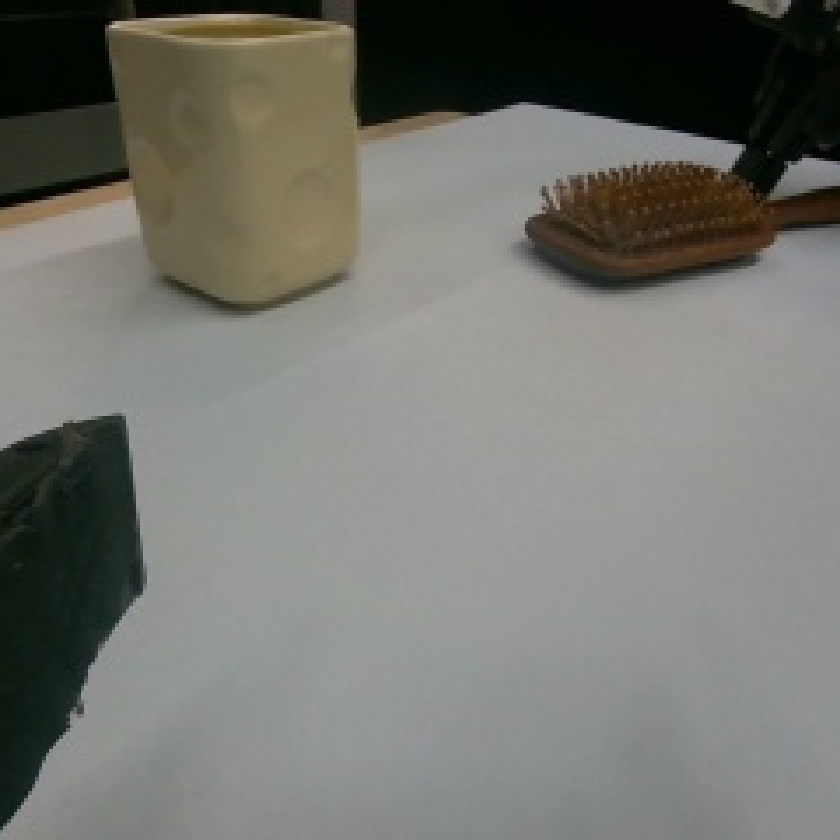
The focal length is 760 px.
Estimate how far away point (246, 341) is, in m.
0.318
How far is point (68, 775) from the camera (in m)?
0.157
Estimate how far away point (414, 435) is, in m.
0.265
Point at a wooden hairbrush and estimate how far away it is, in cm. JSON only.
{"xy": [638, 218], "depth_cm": 37.2}
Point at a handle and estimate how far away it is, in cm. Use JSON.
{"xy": [831, 204], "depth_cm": 46.2}
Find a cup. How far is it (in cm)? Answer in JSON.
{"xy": [232, 78], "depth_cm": 28.2}
